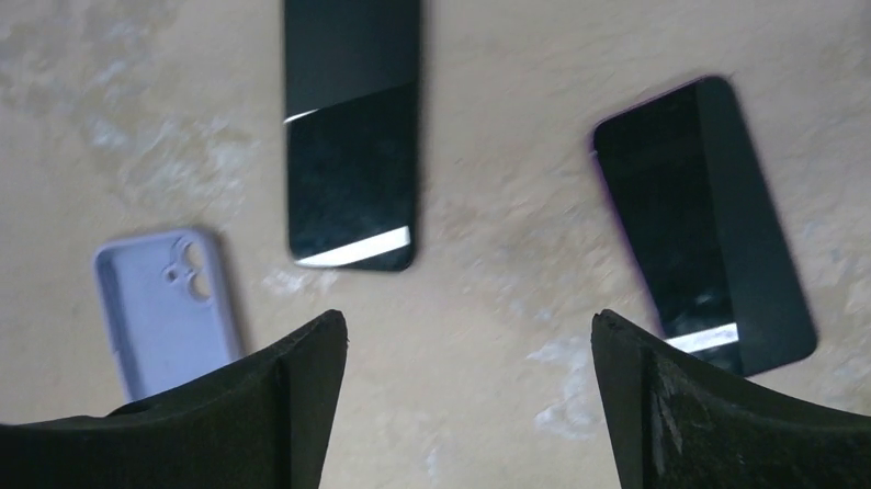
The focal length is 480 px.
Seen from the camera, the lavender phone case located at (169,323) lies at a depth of 28 cm.
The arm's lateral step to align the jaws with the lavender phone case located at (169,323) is 18 cm left.
